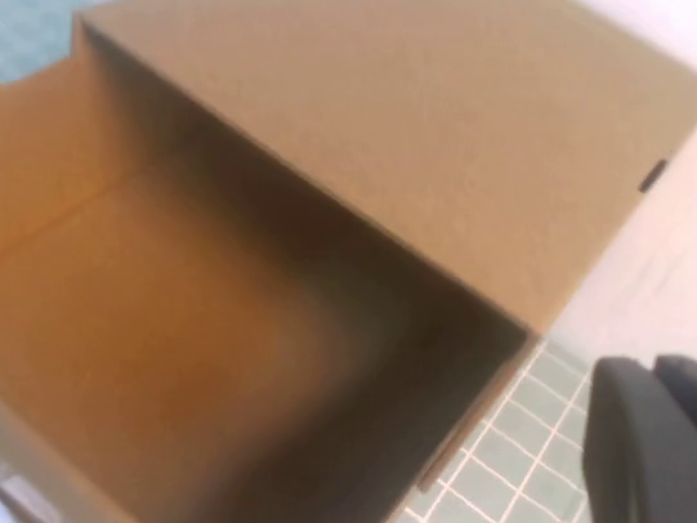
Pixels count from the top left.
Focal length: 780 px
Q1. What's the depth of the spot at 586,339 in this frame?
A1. ~74.9 centimeters.

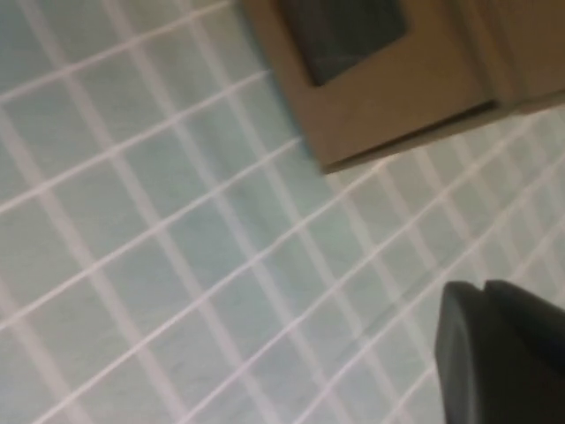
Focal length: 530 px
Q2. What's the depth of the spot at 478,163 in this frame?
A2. ~43.6 centimeters.

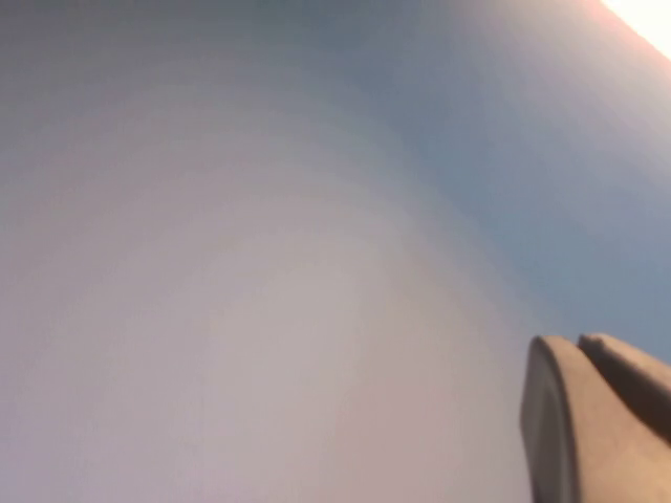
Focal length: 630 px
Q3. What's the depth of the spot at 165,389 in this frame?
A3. ~80.1 centimeters.

